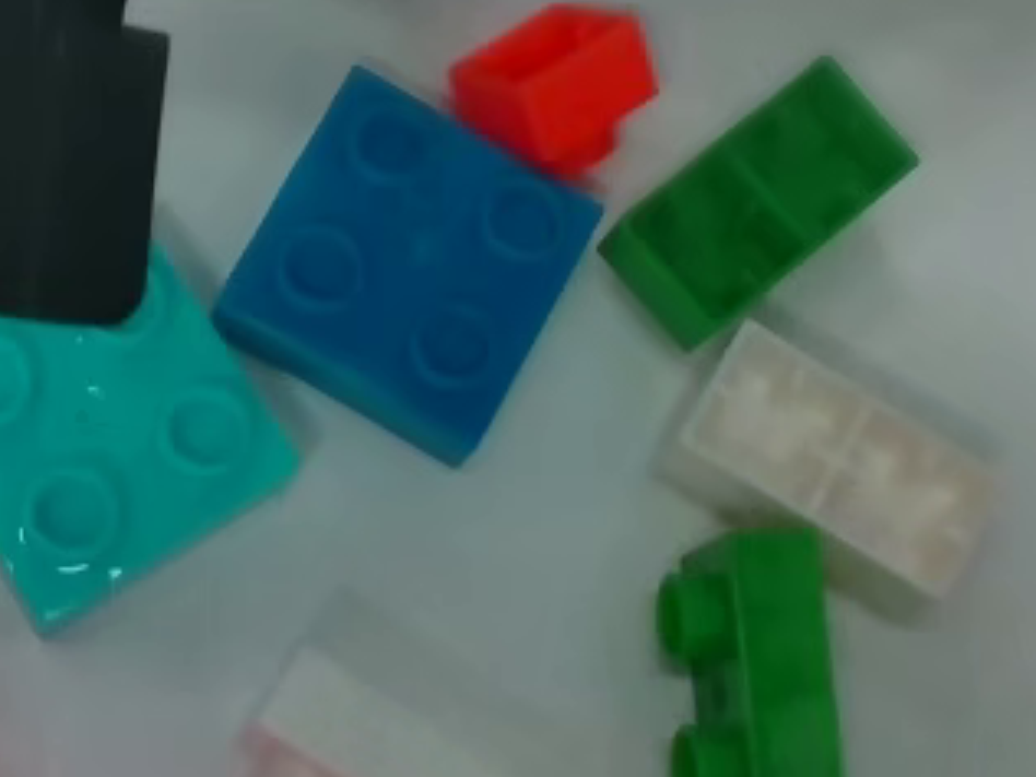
The blue block at (411,263) — how wide is it in reality? Tell me briefly. Best guess: 3.1 centimeters.
how far away is the teal block at (90,454) from the camera in this shot
Answer in a sentence. It's about 19.9 centimeters away.
Could you estimate how far the blue block at (411,263) is from the camera? Tell me briefly. Depth: 20.6 centimeters.
